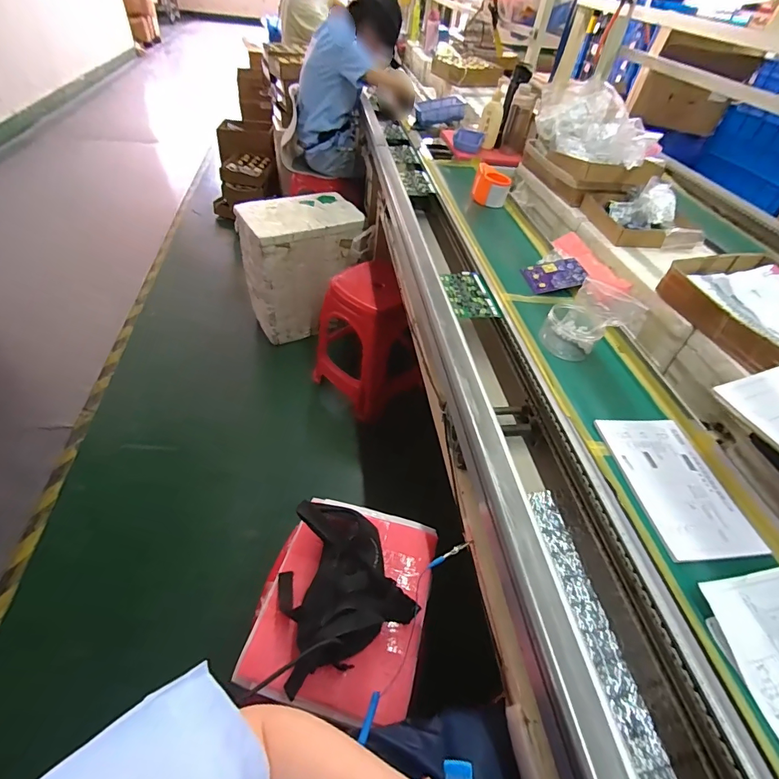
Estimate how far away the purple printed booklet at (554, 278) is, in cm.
89.0
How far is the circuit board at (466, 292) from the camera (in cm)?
84.6
